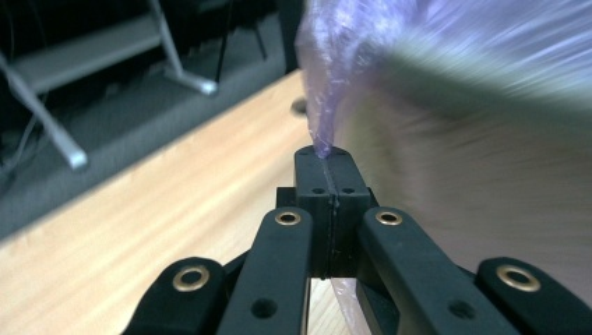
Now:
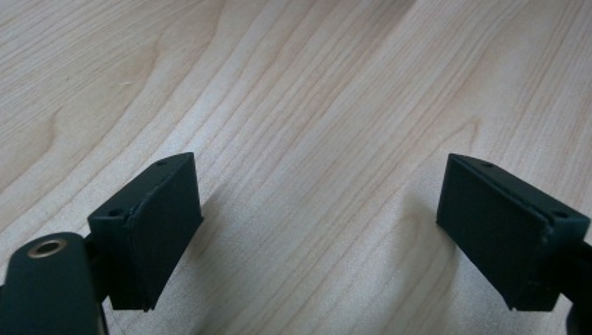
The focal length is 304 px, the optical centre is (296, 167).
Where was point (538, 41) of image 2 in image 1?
out of view
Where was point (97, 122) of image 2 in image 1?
out of view
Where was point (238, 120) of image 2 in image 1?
out of view
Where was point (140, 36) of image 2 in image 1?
out of view
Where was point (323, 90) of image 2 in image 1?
out of view
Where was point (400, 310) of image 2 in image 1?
out of view
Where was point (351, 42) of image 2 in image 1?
out of view
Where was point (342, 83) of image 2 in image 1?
out of view
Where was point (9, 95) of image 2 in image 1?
out of view
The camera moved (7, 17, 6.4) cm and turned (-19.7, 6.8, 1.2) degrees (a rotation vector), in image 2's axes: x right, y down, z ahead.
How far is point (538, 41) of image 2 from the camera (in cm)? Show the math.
Match in image 1: out of view, so can't triangulate
Estimated depth ≈ 14.3 cm
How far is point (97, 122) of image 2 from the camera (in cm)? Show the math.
Match in image 1: out of view, so can't triangulate
Estimated depth ≈ 12.1 cm
